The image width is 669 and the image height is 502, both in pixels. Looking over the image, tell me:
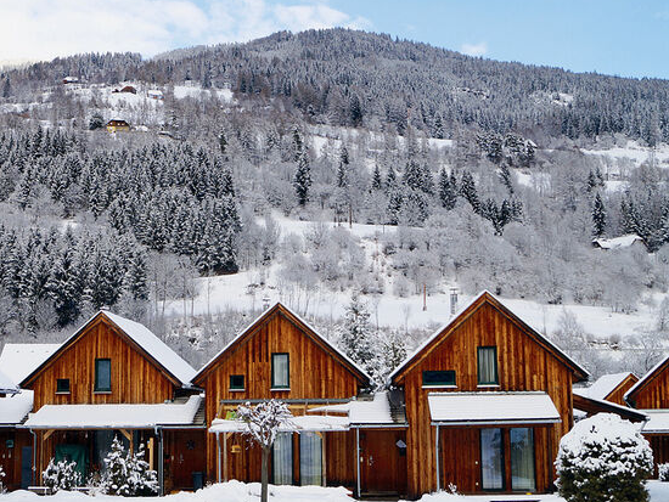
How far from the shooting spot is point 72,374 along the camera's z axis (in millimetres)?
31135

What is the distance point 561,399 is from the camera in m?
28.8

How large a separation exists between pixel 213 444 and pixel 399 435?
6.86 m

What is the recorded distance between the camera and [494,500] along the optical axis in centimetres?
2657

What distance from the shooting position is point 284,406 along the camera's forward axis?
21.3 m

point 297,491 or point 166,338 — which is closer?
point 297,491

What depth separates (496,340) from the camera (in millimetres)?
29085

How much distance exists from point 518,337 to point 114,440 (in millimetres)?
14620

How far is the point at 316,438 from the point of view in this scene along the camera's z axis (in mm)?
29362

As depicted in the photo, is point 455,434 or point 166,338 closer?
point 455,434

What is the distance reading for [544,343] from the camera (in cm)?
2869

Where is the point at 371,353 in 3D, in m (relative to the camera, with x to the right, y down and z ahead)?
(2.31, 6.42, 50.98)

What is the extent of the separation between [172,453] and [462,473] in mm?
10990

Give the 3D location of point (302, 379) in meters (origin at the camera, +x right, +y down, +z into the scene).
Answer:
(-1.21, 4.80, 30.00)

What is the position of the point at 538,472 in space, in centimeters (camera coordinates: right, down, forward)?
(693, 755, 2809)

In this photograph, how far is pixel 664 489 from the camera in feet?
98.7

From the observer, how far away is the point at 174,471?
30816mm

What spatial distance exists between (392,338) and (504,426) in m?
26.2

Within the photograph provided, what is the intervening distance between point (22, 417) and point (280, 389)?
10.5 meters

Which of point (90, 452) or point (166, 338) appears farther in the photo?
point (166, 338)

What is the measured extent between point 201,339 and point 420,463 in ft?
174
